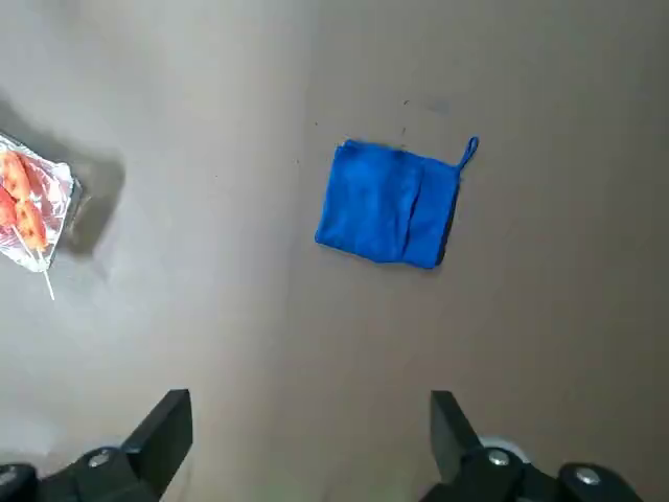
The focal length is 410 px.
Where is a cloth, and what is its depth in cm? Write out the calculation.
Pixel: (389, 204)
Opposite edges: (330, 176), (454, 206)
Size in pixels = sqrt((454 - 330)^2 + (206 - 176)^2) = 128 px
Actual size: about 17.0 cm
Distance from the camera = focal length * actual size / size in pixels = 410 * 17.0 / 128 = 54.5 cm
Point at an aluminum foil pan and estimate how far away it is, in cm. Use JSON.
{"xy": [54, 185], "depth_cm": 55.8}
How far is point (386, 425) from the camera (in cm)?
59.7
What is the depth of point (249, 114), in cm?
54.4
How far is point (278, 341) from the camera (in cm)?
58.8
